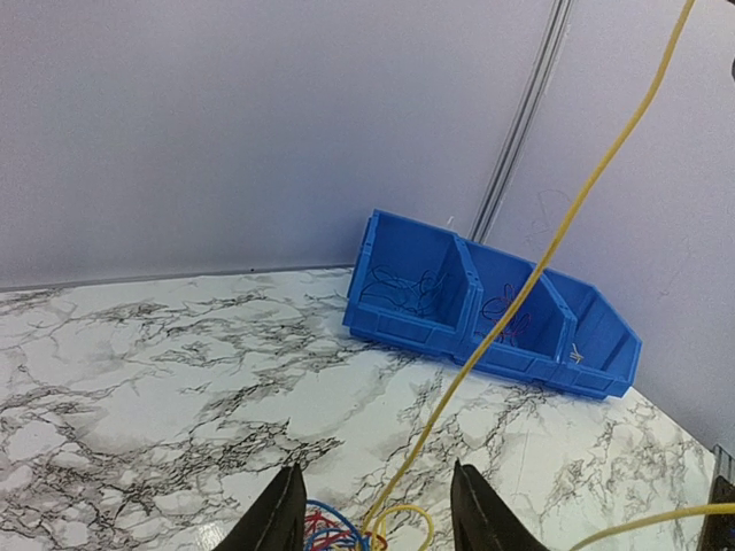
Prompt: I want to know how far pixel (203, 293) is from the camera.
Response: Around 494mm.

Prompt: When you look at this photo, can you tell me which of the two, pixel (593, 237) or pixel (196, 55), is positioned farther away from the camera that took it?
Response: Pixel (593, 237).

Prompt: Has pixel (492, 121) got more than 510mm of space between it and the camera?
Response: Yes.

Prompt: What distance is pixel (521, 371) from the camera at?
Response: Around 503mm.

